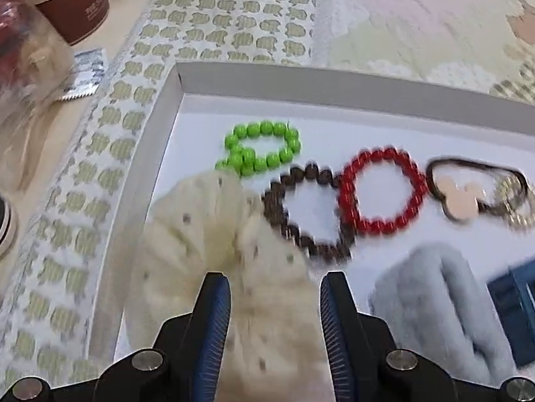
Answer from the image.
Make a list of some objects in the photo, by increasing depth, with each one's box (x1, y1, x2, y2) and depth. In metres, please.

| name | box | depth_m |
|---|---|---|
| dark brown bead bracelet | [262, 162, 356, 263] | 0.212 |
| red bead bracelet | [338, 146, 427, 235] | 0.232 |
| green bead bracelet | [215, 120, 301, 177] | 0.256 |

